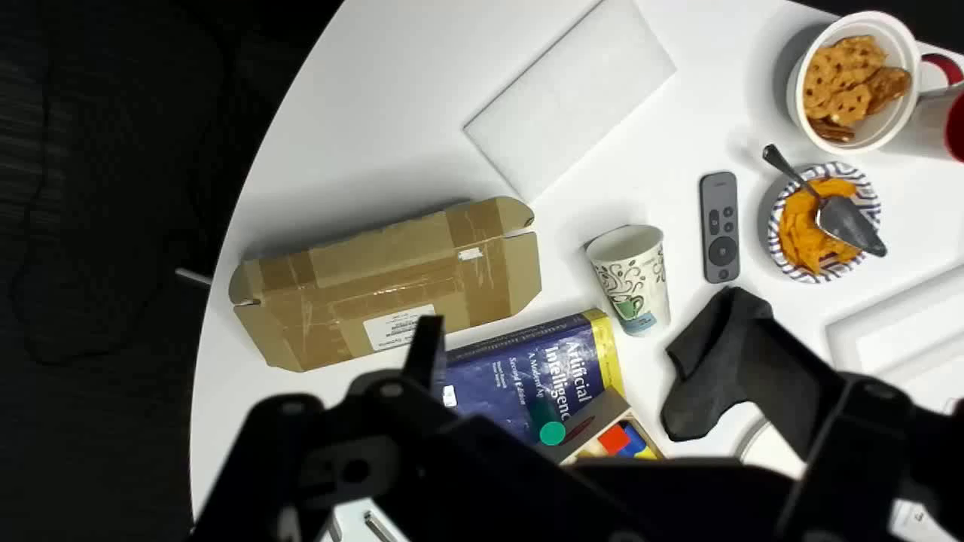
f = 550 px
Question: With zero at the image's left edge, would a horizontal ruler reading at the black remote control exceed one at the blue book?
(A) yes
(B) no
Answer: (A)

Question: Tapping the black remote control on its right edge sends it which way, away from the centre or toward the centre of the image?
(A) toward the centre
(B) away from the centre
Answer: (A)

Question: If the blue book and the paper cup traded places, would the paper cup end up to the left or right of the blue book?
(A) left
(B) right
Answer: (A)

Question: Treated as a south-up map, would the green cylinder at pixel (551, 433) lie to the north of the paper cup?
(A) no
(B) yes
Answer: (B)

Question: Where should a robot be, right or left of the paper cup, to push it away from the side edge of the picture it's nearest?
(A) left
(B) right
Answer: (B)

